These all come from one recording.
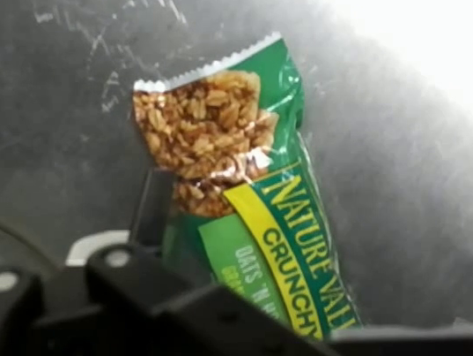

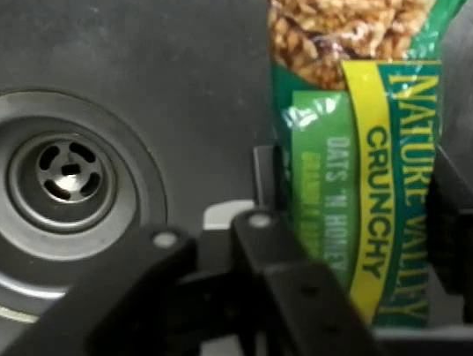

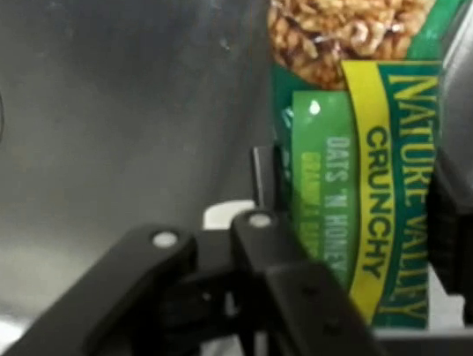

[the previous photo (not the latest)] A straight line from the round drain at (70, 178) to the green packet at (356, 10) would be 245 millimetres long.
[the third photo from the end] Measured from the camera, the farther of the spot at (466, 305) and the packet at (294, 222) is the spot at (466, 305).
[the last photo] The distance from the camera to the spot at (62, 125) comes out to 331 millimetres.
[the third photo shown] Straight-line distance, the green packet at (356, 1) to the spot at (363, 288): 65 millimetres.
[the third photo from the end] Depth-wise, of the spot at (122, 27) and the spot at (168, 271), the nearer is the spot at (168, 271).
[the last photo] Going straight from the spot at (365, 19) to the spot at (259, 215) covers 48 millimetres.
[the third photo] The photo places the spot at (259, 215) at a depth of 130 millimetres.
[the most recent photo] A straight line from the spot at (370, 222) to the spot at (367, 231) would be 2 millimetres long.
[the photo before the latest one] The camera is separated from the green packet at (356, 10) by 138 millimetres.
